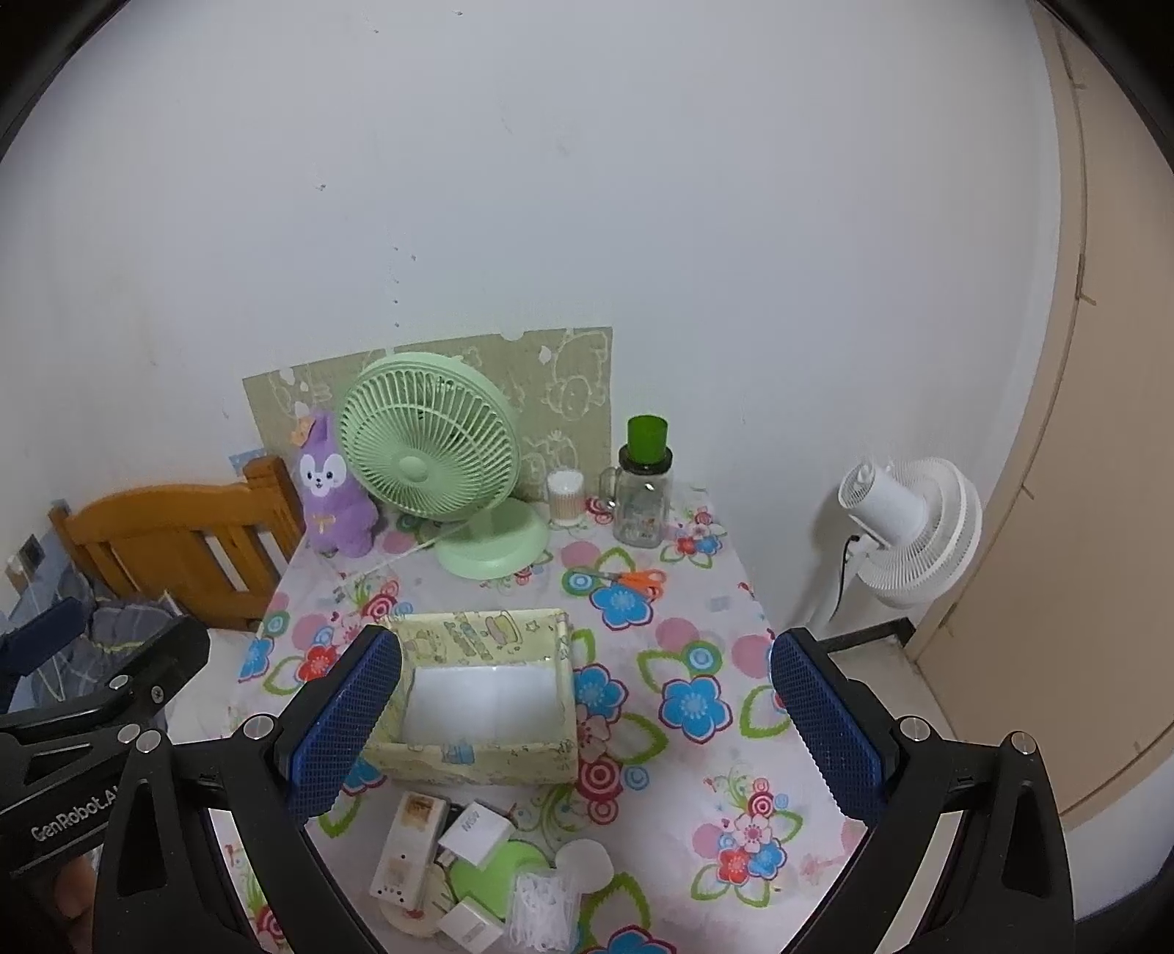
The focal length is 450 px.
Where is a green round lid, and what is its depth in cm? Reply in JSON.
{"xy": [646, 428], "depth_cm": 55.4}
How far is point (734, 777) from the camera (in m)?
0.372
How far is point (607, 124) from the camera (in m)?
0.425
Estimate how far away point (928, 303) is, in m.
0.592
